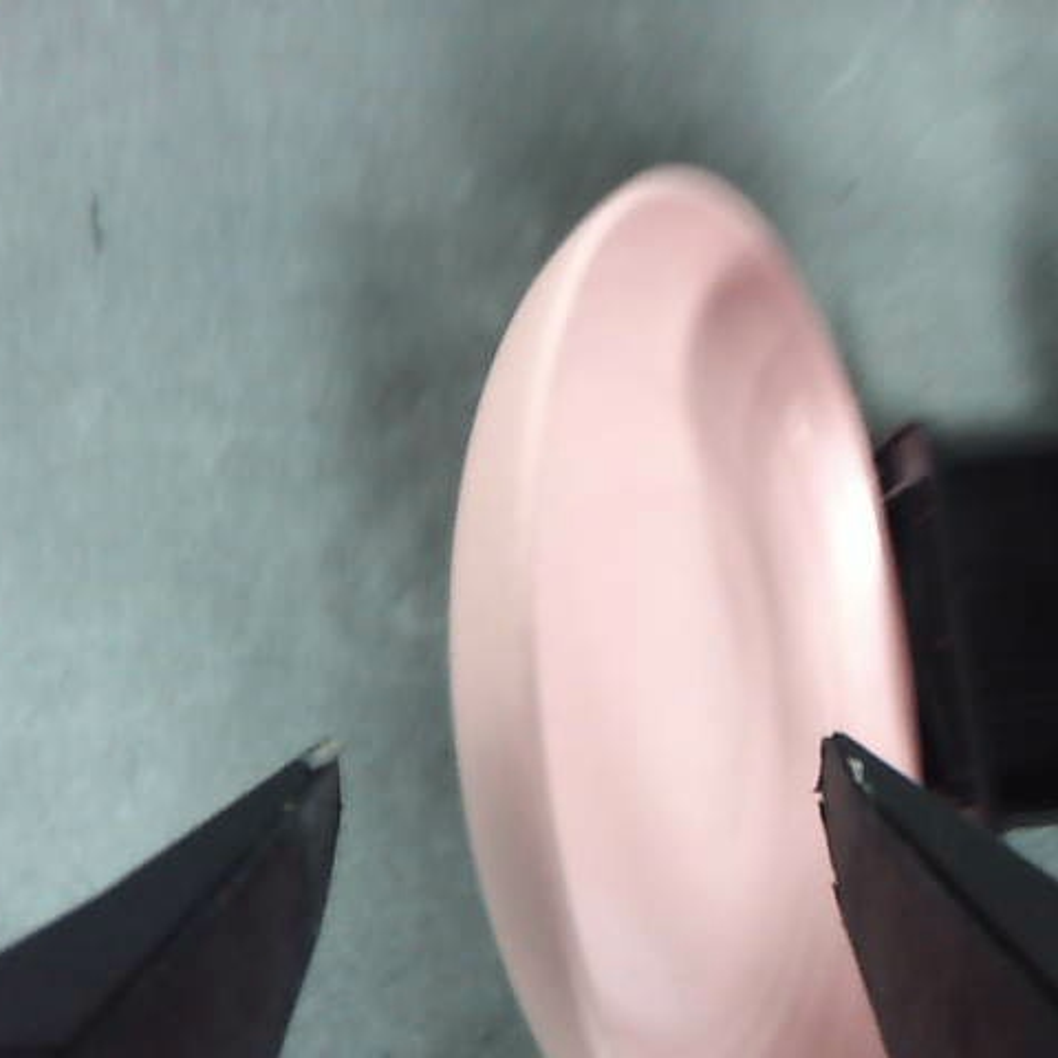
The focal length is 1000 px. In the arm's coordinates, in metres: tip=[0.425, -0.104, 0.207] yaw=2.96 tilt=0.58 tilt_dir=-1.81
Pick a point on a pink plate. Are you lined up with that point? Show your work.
Pink plate: pixel (677, 605)
Spot straight below the gripper: (564, 761)
Offset right in the picture ≈ 0.027 m
Offset up in the picture ≈ 0.037 m
Picture right, in the arm's axes = (cos(yaw), sin(yaw)) = (cos(2.96), sin(2.96)) = (-0.984, 0.181)
Picture up, in the arm's axes = (-sin(yaw), cos(yaw)) = (-0.181, -0.984)
Move = offset right · picture right + offset up · picture up = 0.027 · (-0.984, 0.181) + 0.037 · (-0.181, -0.984) = (-0.033, -0.032) m
Target = tip + move = (0.425, -0.104) + (-0.033, -0.032) = (0.392, -0.136) m
Distance to move = √((-0.033)² + (-0.032)²) = 0.046 m
Lined up (within 0.02 m)? 0.046 ≥ 0.02, so no
